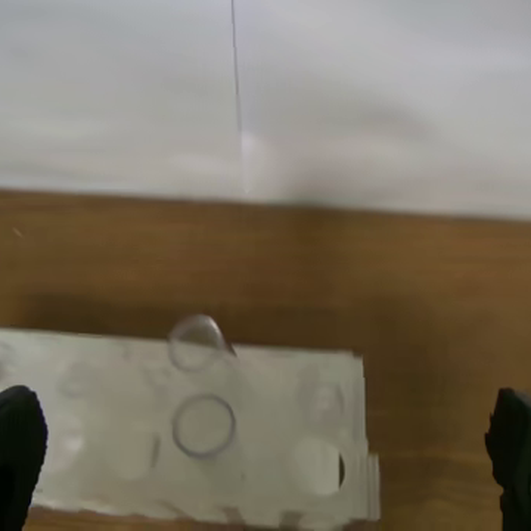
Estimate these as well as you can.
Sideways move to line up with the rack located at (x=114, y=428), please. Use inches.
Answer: Roughly 2.1in to the left for the rack located at (x=114, y=428).
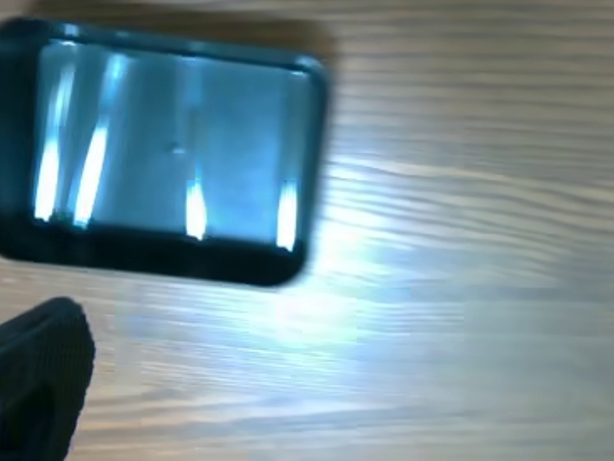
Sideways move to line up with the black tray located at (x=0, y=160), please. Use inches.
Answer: Roughly 8.0in to the left for the black tray located at (x=0, y=160).
